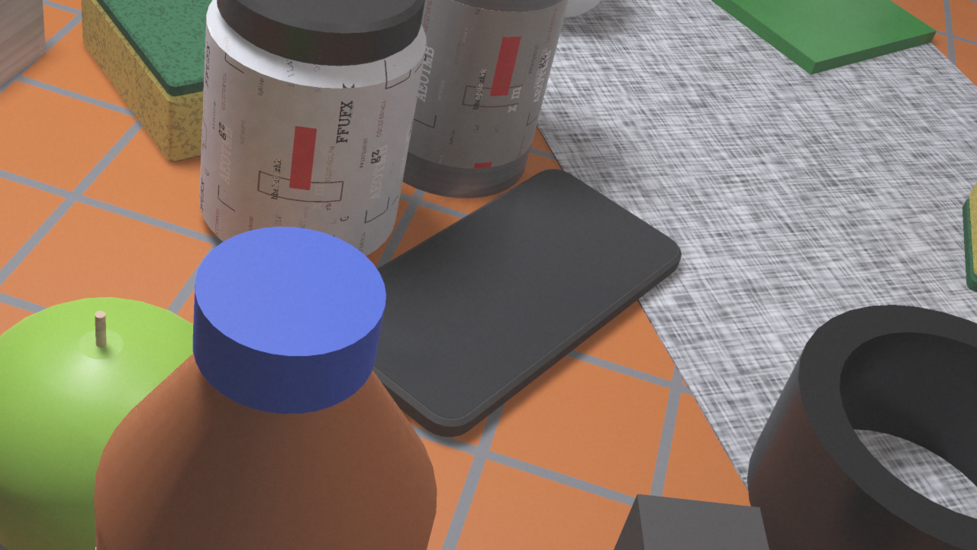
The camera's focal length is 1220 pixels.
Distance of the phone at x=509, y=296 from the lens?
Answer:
about 0.431 m
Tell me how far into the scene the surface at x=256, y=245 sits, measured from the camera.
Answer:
about 0.199 m
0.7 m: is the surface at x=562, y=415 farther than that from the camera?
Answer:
no
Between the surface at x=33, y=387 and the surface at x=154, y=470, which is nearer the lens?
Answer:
the surface at x=154, y=470
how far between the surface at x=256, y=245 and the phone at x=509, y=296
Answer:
about 0.237 m
